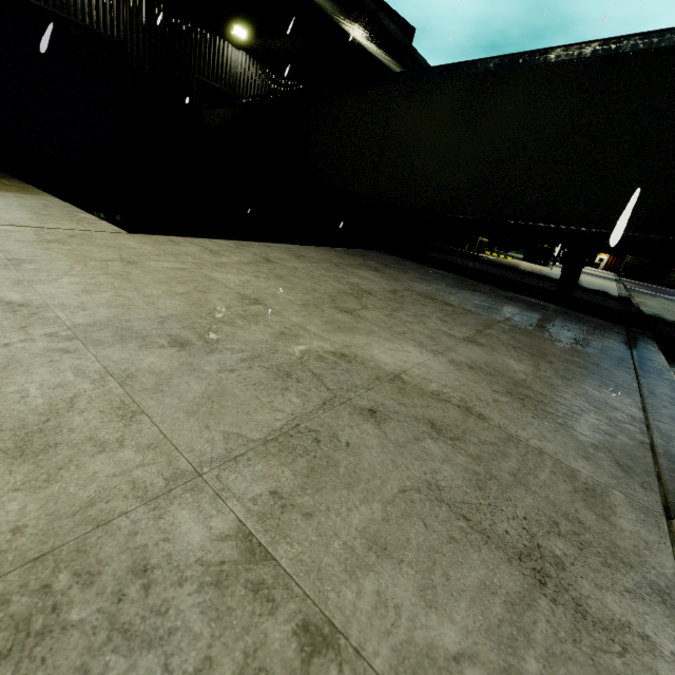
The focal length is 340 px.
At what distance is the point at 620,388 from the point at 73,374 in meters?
3.53

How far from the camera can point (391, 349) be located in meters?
2.36

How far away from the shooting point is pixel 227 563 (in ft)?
2.69

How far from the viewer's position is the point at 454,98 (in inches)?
260

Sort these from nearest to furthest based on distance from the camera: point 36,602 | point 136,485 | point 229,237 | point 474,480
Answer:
point 36,602, point 136,485, point 474,480, point 229,237

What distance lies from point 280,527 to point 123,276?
2.40m

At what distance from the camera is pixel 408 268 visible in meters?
6.44

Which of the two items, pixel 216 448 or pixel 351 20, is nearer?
pixel 216 448

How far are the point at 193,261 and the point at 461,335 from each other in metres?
2.73

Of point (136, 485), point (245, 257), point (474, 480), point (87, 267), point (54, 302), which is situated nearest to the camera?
point (136, 485)

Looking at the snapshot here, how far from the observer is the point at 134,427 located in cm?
117

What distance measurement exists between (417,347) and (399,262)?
4.86 metres

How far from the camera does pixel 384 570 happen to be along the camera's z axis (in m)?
0.89

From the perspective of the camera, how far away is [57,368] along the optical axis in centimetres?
137

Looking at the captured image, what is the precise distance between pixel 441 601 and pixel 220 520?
0.61 meters

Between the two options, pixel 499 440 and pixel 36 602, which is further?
pixel 499 440

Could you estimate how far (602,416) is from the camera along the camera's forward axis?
209 cm

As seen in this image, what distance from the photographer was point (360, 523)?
1.00m

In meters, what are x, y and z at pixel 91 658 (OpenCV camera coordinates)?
(-0.45, 0.59, 0.62)

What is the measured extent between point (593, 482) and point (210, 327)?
2079 mm

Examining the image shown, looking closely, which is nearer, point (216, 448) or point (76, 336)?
point (216, 448)

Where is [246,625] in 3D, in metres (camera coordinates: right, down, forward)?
(-0.19, 0.61, 0.71)

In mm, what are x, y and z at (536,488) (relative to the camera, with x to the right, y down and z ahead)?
(779, 593, 1322)
